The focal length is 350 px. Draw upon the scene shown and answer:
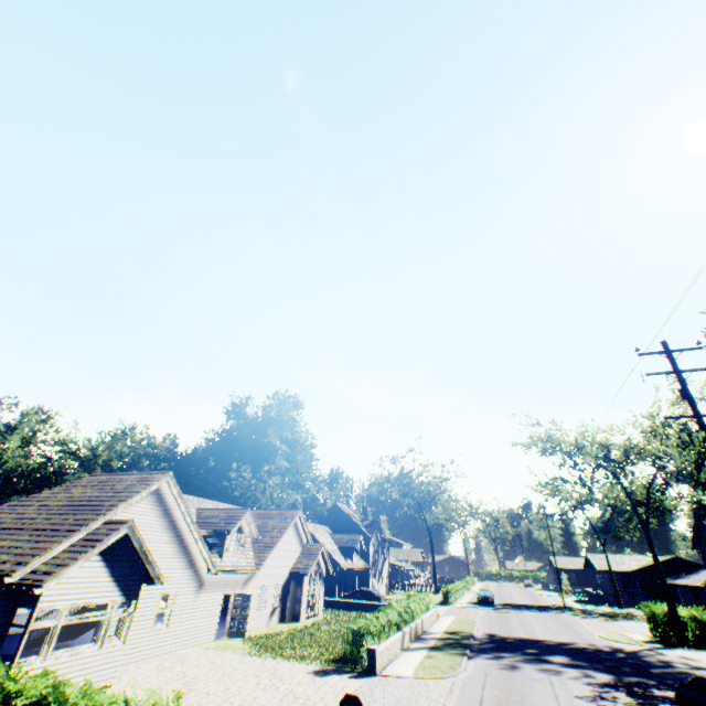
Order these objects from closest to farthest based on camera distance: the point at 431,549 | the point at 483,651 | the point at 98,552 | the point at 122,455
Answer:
the point at 98,552 → the point at 483,651 → the point at 431,549 → the point at 122,455

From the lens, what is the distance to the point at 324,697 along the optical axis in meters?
12.7

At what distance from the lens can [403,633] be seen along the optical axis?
20.4m

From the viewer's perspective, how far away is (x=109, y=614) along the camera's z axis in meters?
13.8

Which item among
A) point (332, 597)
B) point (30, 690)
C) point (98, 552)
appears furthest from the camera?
point (332, 597)

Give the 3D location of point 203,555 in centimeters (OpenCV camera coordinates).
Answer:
(-833, 1128, 1967)

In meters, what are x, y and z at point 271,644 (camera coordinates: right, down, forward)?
(-4.43, 15.95, 19.30)

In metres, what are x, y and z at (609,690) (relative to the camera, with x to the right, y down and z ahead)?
(10.90, 14.33, 15.01)

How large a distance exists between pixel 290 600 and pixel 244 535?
802cm

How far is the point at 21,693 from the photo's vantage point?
7270 millimetres

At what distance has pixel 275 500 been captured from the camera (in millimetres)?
74750

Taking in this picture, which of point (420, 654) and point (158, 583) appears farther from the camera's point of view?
point (420, 654)

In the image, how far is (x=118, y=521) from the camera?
1466 centimetres

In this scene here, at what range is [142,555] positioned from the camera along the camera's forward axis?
14.9 metres

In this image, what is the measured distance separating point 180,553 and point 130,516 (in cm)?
396

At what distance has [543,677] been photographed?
16.2 m

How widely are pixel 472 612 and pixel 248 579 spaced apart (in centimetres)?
2553

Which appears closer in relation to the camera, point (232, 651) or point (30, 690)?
point (30, 690)

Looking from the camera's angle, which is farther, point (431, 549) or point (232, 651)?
point (431, 549)

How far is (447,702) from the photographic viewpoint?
12711mm

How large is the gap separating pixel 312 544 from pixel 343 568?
9.15 m

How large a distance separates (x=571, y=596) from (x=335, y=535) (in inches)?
2021

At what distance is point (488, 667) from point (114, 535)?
1839 centimetres
